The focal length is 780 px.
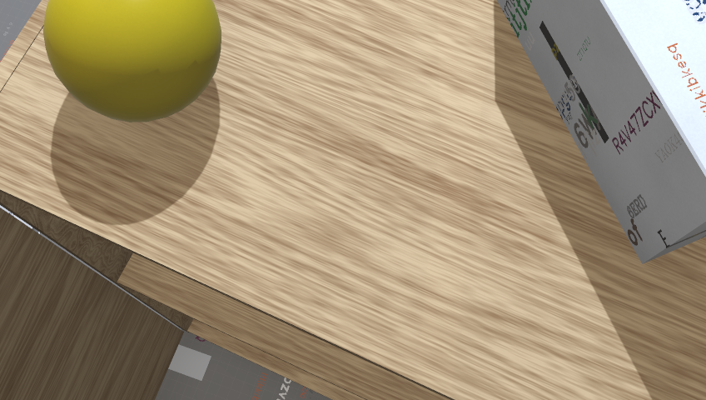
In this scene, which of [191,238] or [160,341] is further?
[160,341]

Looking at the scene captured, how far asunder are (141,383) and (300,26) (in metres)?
0.449

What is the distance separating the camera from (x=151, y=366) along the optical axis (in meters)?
0.699

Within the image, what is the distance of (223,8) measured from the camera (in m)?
0.345

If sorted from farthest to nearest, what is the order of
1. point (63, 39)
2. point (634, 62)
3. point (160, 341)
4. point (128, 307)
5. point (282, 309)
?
point (160, 341), point (128, 307), point (282, 309), point (63, 39), point (634, 62)

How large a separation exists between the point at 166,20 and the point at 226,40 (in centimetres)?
6.6

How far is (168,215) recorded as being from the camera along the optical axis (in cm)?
31.6

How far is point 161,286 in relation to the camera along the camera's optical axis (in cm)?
54.0

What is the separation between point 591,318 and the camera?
0.301 metres

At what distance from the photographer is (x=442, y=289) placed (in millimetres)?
305

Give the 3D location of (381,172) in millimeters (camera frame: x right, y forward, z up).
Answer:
(12, 321, 11)

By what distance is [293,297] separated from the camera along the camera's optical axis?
305 mm

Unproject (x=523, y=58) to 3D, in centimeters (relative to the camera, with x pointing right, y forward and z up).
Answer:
(7.4, 33.6, 6.1)

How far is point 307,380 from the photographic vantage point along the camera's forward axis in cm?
74.4

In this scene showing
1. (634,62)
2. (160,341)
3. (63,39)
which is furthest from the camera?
(160,341)

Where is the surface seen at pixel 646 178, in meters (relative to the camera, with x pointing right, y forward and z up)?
(0.105, 0.277, 0.008)

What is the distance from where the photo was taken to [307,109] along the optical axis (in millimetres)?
330

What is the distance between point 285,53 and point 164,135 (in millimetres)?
63

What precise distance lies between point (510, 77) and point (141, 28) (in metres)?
0.155

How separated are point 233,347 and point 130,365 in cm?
13.3

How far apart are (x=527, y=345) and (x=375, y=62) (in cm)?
13.4

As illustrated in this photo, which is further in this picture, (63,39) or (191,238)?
(191,238)
